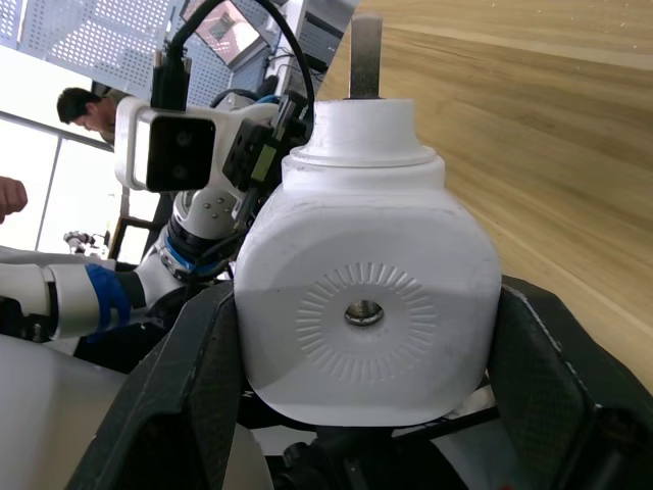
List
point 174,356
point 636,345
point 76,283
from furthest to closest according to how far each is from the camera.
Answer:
1. point 76,283
2. point 636,345
3. point 174,356

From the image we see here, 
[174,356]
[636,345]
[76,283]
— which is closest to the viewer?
[174,356]

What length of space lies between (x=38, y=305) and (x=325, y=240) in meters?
0.331

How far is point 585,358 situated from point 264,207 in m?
0.066

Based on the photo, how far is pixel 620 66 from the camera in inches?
10.79

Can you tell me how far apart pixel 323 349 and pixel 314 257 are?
0.023 m

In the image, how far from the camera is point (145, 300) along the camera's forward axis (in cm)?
37.5

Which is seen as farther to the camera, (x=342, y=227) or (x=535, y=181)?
(x=535, y=181)

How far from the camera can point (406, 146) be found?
0.270 feet

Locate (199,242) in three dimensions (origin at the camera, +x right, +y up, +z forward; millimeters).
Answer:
(-117, 6, 367)

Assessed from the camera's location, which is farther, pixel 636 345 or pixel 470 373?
pixel 636 345

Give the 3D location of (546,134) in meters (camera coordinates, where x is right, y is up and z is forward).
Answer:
(0.175, 0.091, 0.313)

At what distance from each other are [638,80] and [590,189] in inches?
3.04

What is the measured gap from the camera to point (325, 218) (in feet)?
0.249

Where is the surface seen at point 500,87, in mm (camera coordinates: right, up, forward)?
(161, 150, 365)

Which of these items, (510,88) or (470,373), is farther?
(510,88)

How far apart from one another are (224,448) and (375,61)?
8.5cm

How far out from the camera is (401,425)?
9.5 cm

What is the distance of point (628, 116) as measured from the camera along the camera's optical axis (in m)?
0.262

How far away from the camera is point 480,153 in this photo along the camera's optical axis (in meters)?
0.368

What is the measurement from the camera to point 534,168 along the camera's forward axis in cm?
31.5

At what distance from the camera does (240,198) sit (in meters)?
0.277

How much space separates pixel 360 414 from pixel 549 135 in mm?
302
